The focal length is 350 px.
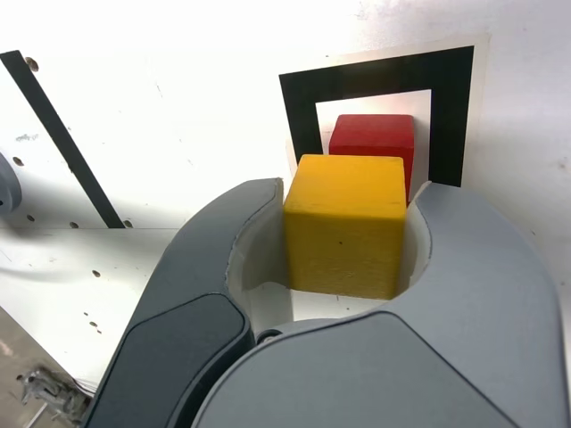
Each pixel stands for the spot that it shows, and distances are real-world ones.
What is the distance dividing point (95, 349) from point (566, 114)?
1.894 ft

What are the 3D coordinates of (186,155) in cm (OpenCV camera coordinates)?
(-6.7, -4.1, 24.4)

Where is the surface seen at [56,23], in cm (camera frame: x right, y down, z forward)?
(-13.7, -11.6, 20.9)

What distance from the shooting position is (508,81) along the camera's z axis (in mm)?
167

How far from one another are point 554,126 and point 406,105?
2.87 inches

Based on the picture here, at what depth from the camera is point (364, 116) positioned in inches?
7.57

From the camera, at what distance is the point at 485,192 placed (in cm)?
20.4

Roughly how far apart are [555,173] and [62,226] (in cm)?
39.0

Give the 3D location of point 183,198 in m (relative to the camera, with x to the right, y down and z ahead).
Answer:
(-0.077, -0.013, 0.269)

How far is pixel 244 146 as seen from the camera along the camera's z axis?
0.23 m

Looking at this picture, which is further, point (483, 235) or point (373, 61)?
point (373, 61)

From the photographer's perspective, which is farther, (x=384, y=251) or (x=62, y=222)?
(x=62, y=222)

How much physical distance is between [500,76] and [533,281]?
141 mm

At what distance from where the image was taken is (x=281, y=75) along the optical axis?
0.19 metres

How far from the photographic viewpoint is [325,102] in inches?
7.74

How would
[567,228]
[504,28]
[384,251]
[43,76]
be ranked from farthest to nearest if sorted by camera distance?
1. [43,76]
2. [567,228]
3. [504,28]
4. [384,251]

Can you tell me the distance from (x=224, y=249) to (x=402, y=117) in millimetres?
142

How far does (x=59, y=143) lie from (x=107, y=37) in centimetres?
10.5

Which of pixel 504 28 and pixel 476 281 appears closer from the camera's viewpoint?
pixel 476 281

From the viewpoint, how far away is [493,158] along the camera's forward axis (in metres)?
0.19

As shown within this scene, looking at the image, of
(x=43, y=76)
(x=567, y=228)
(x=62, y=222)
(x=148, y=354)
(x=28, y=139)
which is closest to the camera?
(x=148, y=354)

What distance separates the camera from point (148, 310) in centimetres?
7.4

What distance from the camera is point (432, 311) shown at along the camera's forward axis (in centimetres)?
6.2
